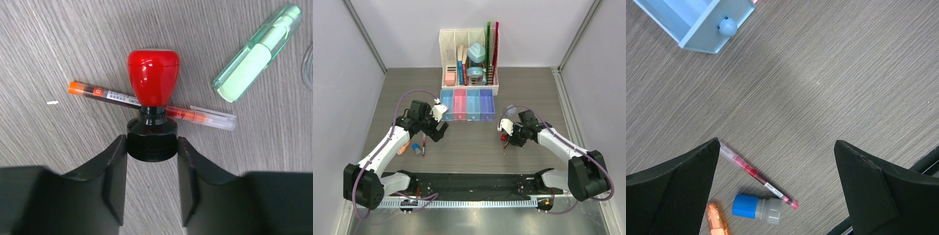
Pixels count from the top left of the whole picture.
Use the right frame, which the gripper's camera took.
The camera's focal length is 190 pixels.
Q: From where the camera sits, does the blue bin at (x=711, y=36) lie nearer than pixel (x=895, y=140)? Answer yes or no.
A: yes
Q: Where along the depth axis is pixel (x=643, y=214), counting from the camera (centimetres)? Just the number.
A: 6.5
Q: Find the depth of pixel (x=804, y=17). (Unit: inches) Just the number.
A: 8.8
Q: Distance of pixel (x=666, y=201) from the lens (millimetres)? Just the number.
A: 78
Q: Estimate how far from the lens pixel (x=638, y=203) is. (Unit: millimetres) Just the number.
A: 63
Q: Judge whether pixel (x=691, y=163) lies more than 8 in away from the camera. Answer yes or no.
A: no
